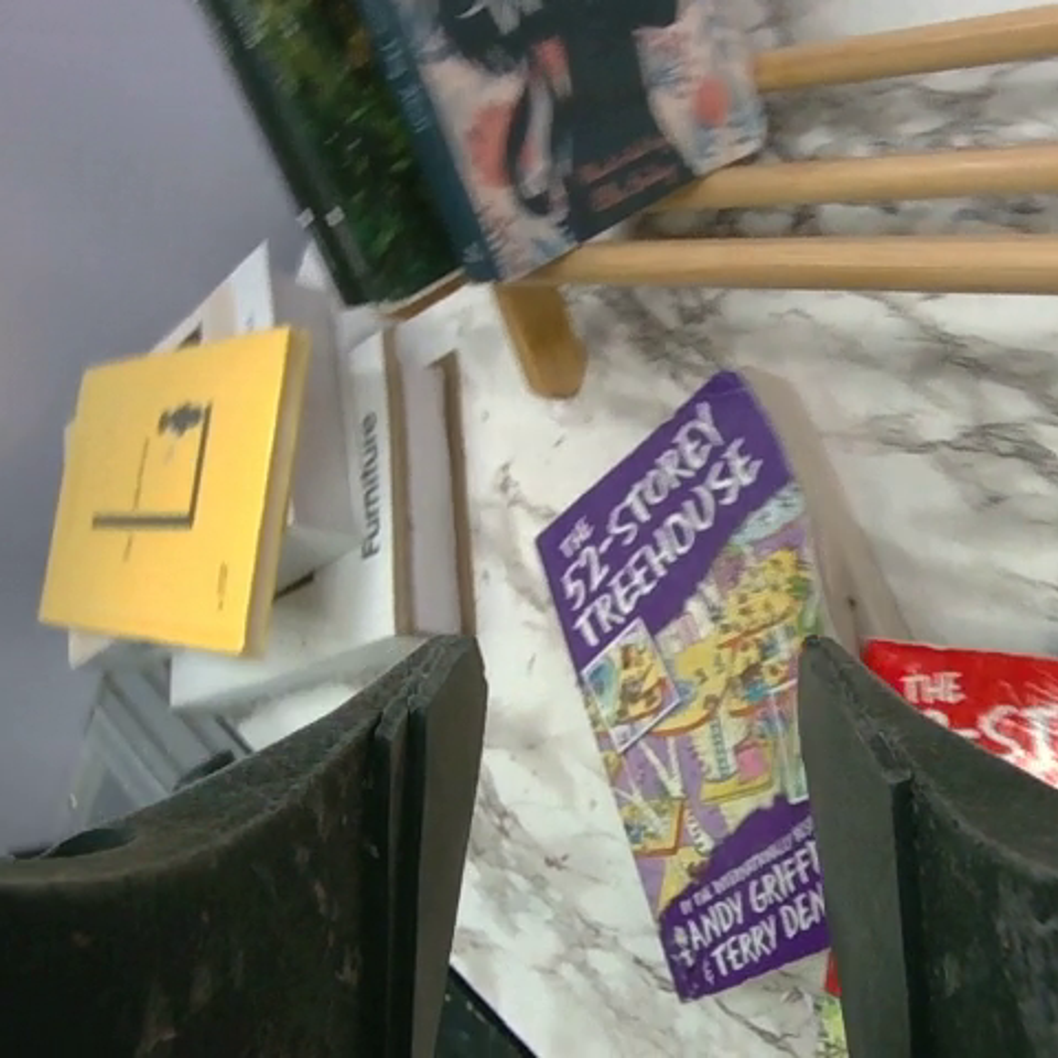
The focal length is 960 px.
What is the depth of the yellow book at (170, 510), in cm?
47.2
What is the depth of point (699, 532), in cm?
35.7
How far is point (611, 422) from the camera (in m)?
0.433
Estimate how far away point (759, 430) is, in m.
0.342
